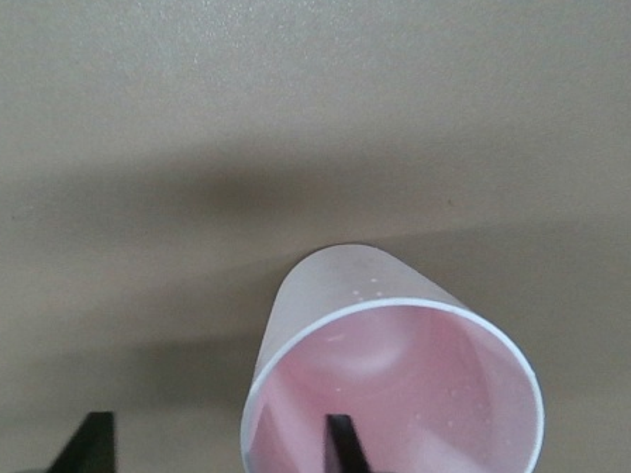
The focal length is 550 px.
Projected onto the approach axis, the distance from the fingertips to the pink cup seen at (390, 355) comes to 4.6 centimeters.
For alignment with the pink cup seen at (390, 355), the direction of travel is right.
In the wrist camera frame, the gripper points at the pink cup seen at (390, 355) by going up.
